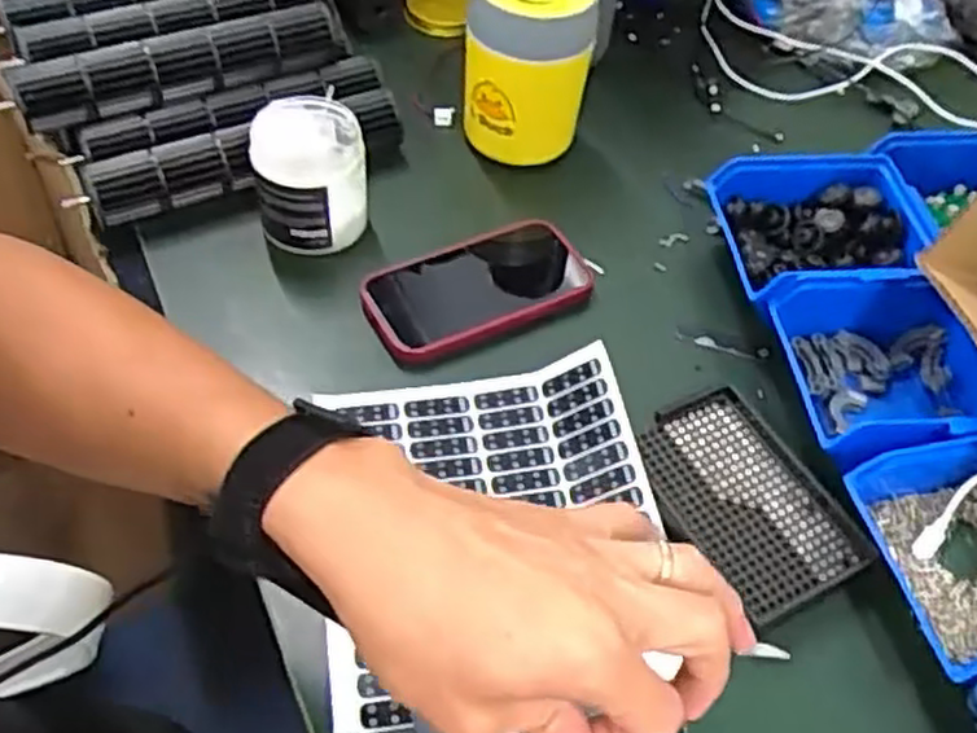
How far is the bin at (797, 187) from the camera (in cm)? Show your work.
Endpoints: (720, 228), (926, 229)
Actual size: about 14.2 cm
Apparent size = sqrt((926 - 720)^2 + (229 - 228)^2) = 206 px
Focal length: about 920 px
Depth = focal length * actual size / apparent size = 920 * 14.2 / 206 = 63.4 cm
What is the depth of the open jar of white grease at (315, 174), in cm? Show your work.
Endpoints: (307, 95), (307, 255)
Actual size: about 11.1 cm
Apparent size = 255 - 95 = 160 px
Depth = focal length * actual size / apparent size = 920 * 11.1 / 160 = 63.8 cm
